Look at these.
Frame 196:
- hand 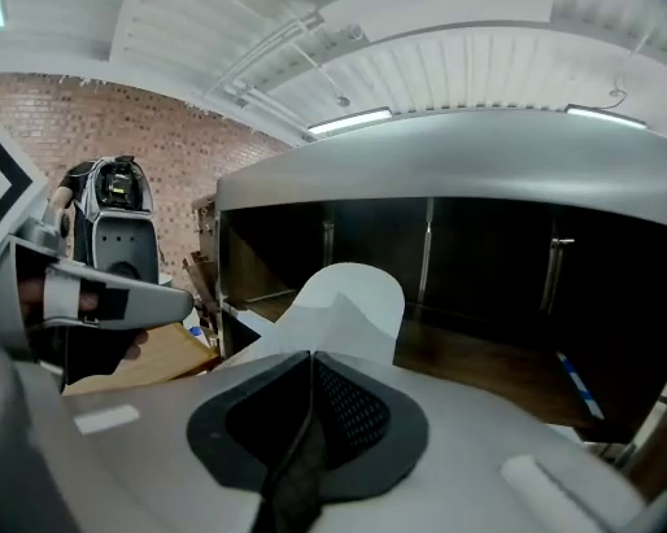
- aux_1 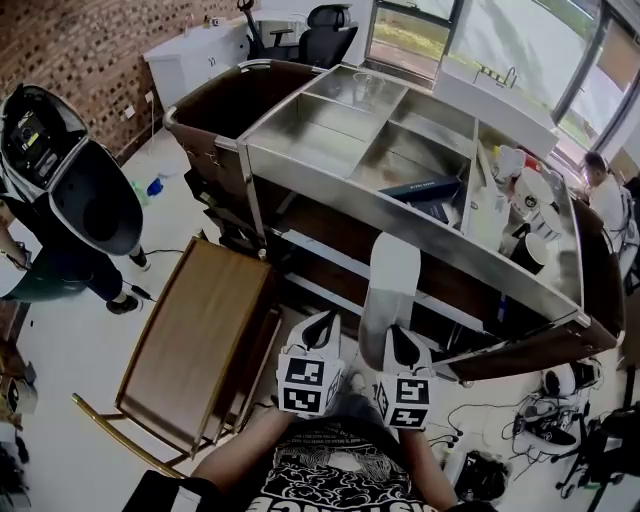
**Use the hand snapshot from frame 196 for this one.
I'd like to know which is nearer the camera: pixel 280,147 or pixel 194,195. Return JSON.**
{"answer": "pixel 194,195"}

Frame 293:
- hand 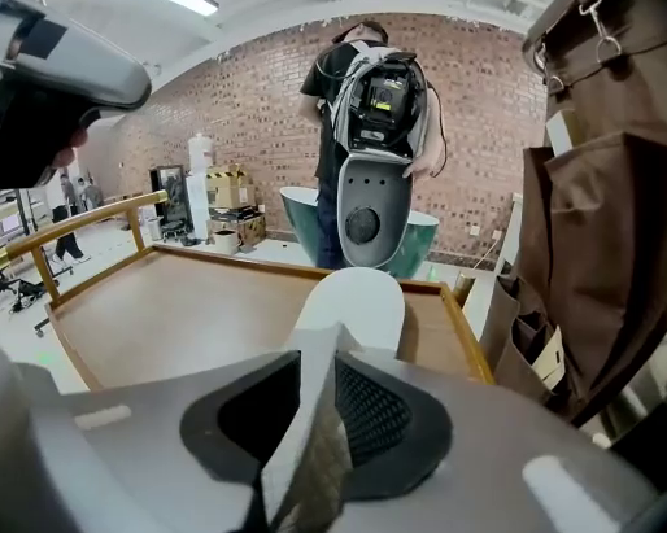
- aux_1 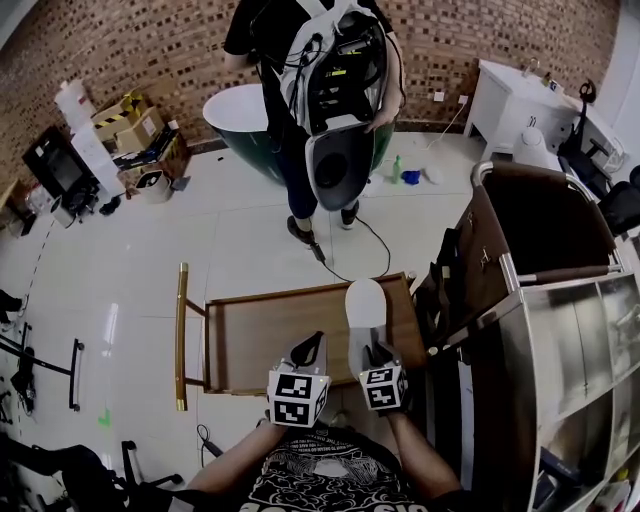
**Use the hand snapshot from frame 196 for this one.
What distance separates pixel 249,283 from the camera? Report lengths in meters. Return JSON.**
{"answer_m": 0.49}

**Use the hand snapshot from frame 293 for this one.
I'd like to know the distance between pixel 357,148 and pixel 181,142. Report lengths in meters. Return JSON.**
{"answer_m": 3.01}

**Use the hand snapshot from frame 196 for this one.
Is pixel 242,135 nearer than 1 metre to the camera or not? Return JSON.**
{"answer": false}

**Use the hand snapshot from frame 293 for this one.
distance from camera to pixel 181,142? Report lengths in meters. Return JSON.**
{"answer_m": 2.01}

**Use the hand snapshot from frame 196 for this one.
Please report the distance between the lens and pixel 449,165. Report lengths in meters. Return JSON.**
{"answer_m": 0.14}

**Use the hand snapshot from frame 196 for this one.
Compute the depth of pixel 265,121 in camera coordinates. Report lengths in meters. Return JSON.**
{"answer_m": 2.35}

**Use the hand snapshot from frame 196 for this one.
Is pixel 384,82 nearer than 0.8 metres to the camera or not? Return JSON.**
{"answer": false}

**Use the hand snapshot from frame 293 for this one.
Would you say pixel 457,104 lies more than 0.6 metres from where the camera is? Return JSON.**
{"answer": true}

